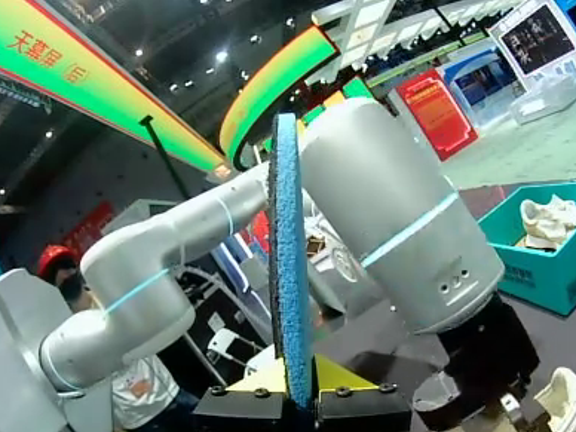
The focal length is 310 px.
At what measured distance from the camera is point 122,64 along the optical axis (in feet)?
17.720

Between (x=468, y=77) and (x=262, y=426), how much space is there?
29.535 ft

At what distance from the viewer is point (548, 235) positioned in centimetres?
56.9

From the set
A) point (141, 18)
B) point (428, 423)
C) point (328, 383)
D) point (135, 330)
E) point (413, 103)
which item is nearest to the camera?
point (328, 383)

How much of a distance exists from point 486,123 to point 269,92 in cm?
556.9

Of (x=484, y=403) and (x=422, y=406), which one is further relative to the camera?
(x=422, y=406)

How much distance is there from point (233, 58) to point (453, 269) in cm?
808.7

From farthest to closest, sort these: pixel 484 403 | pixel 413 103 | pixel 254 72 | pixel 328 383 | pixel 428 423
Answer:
pixel 254 72 > pixel 413 103 > pixel 428 423 > pixel 484 403 > pixel 328 383

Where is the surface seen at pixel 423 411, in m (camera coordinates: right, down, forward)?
(0.110, 0.158, 0.202)

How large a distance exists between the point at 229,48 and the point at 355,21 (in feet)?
11.055

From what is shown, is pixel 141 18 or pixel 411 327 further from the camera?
pixel 141 18

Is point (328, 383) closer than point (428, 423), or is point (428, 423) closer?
point (328, 383)

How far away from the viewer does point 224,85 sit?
7782mm

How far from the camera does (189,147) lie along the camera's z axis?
7817mm

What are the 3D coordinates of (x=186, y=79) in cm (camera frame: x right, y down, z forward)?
(-247.6, -335.3, 689.3)

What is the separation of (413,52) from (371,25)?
1.689m

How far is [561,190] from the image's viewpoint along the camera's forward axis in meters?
0.578

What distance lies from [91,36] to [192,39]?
2266 mm

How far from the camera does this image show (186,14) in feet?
16.961

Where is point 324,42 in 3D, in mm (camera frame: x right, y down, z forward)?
(847, -4344, 6959)

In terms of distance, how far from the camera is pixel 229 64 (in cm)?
718.8

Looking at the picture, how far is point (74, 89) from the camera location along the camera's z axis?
15.612ft

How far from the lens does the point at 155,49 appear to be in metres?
5.583
